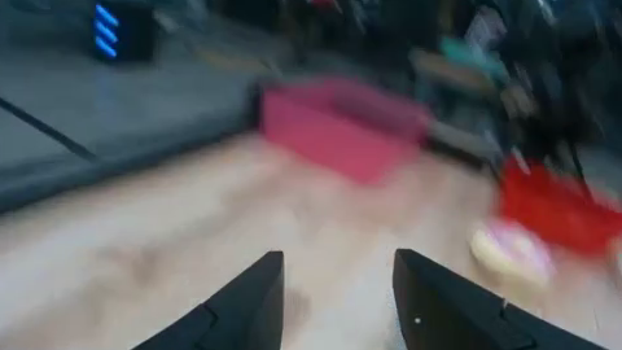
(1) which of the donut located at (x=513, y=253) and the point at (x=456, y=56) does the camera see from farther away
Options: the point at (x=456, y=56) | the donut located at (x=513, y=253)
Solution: the point at (x=456, y=56)
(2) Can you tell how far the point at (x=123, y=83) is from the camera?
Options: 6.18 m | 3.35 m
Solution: 3.35 m
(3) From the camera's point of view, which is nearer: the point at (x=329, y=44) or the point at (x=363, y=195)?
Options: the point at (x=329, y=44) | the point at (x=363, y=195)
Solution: the point at (x=363, y=195)
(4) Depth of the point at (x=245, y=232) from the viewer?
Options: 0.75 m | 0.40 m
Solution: 0.40 m
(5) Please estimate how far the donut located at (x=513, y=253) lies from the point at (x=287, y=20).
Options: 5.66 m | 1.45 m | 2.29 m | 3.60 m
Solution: 5.66 m
